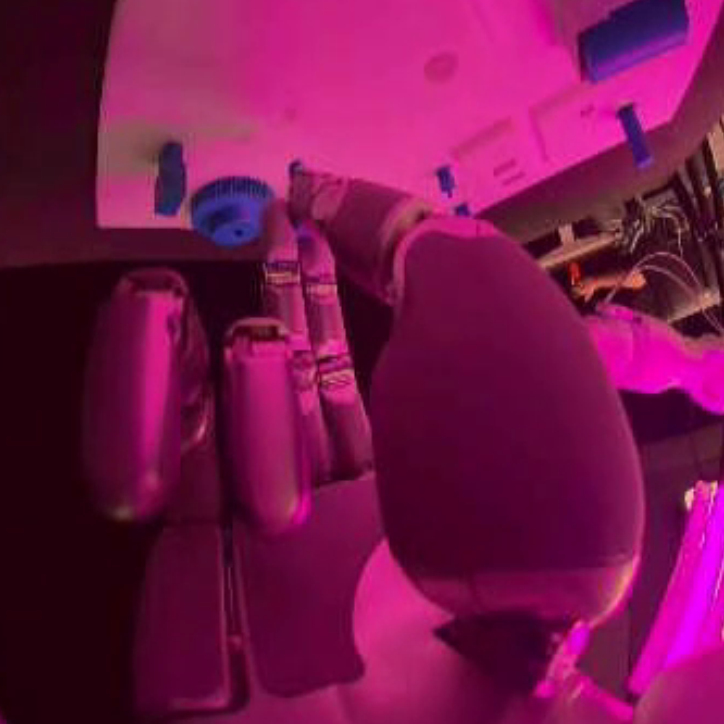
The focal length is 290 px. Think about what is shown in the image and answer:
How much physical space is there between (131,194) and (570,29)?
0.807 ft

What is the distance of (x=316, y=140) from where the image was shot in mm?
147

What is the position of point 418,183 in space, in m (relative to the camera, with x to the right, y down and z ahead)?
(0.048, -0.122, 0.227)

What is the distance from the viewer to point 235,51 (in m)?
0.082

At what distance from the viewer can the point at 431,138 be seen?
17.0 centimetres

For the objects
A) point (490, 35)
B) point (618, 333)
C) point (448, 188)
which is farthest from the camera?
point (618, 333)

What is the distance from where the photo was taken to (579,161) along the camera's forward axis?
239mm

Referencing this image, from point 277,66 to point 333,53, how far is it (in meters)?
0.025

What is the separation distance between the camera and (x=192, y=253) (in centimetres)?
22.8

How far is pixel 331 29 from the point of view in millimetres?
84

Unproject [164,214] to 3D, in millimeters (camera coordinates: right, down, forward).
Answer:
(-101, -55, 120)

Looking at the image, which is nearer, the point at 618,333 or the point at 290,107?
the point at 290,107

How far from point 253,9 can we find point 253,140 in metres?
0.067

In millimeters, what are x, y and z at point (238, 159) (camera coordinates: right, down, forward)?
(-73, -90, 142)

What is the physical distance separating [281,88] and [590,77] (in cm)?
15.1

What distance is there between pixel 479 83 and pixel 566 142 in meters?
0.140

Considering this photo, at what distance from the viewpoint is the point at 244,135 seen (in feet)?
0.417

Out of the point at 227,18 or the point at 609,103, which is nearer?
the point at 227,18

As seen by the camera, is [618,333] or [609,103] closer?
[609,103]

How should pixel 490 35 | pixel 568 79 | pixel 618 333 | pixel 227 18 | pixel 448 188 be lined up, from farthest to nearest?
pixel 618 333
pixel 448 188
pixel 568 79
pixel 490 35
pixel 227 18

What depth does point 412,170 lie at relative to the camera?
206 millimetres

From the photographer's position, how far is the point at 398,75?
113 millimetres

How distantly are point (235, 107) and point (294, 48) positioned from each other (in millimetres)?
38
